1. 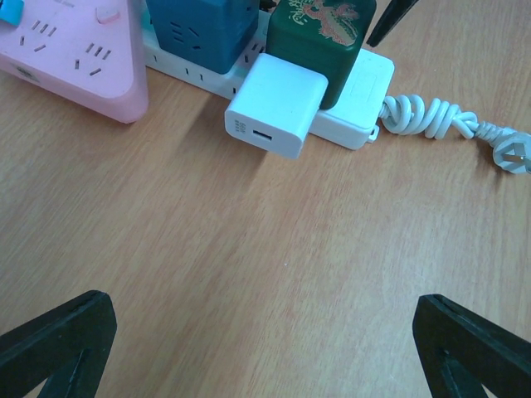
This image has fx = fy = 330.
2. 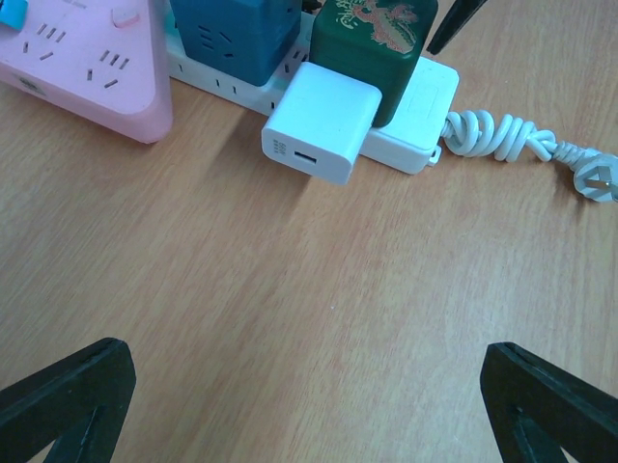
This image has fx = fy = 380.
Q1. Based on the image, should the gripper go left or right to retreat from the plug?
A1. left

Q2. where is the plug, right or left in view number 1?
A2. right

